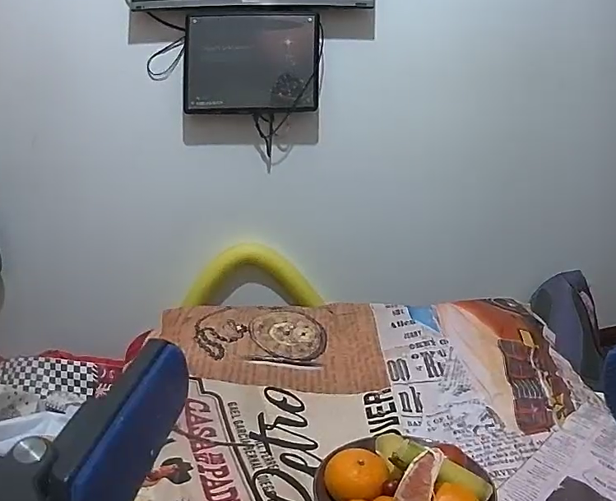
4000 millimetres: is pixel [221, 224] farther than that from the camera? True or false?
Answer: false
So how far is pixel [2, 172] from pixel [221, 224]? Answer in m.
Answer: Just about 0.771 metres.
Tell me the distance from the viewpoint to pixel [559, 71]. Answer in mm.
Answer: 1501 millimetres or so.
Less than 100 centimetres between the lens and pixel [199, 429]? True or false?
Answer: true
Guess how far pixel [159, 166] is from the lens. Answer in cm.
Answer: I'd estimate 148.2 centimetres.
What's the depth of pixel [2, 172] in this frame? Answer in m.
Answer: Its depth is about 1.425 metres.
